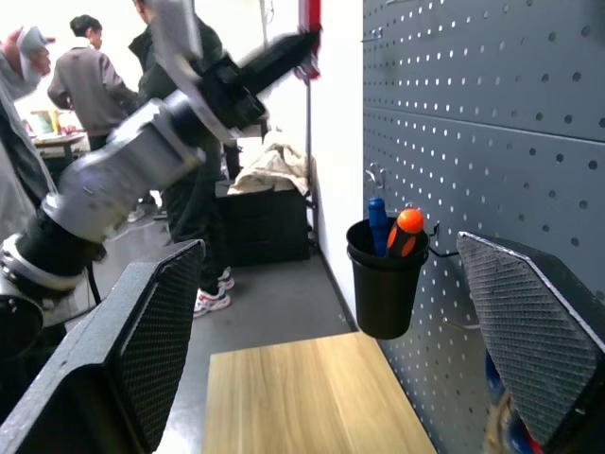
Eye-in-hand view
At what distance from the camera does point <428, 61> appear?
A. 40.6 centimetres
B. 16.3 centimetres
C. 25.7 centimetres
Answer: A
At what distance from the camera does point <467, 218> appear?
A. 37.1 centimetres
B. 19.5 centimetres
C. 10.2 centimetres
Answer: A
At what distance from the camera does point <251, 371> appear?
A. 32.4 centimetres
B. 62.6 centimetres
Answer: B
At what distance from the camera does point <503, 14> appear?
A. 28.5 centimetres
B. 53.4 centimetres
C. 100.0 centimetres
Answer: A
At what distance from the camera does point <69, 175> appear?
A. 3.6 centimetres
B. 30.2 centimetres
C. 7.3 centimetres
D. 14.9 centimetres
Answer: B
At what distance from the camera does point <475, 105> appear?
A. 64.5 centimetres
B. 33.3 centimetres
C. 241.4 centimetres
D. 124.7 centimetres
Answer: B
